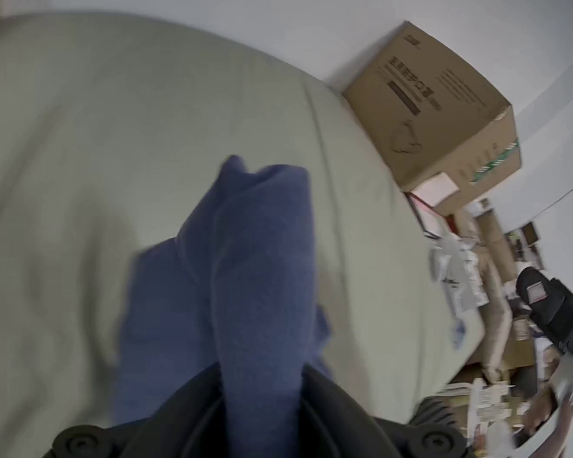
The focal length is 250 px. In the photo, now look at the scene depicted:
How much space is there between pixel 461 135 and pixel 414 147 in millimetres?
177

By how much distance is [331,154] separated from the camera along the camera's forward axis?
575 mm

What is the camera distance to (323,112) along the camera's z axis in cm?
72.1

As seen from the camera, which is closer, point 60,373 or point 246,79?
point 60,373

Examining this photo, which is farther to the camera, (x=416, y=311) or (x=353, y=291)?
(x=416, y=311)

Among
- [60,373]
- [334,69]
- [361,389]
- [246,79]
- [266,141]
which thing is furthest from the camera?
[334,69]

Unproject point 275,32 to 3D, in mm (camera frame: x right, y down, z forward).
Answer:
(-18, -746, 745)

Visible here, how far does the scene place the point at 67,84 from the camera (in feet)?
0.808

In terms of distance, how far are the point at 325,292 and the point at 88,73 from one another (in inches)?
21.53

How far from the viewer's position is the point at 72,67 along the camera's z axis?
0.877 feet

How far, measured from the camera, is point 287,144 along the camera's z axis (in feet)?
1.569

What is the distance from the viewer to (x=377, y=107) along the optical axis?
2.942 feet

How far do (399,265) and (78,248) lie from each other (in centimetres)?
56.8

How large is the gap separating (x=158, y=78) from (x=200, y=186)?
279mm

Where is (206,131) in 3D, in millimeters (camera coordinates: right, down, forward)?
(-124, -159, 363)

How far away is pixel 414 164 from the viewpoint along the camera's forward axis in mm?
758

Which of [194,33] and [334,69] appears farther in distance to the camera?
[334,69]

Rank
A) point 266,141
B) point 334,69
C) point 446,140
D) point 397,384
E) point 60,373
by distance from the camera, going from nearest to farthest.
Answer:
point 60,373, point 397,384, point 266,141, point 446,140, point 334,69

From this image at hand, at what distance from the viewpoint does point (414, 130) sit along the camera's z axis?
0.760 meters

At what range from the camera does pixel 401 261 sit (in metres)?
0.535

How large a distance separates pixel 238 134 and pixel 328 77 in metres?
0.826

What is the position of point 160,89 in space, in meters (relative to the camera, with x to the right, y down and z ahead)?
(-0.216, -0.256, 0.357)

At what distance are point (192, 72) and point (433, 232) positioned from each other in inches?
33.97
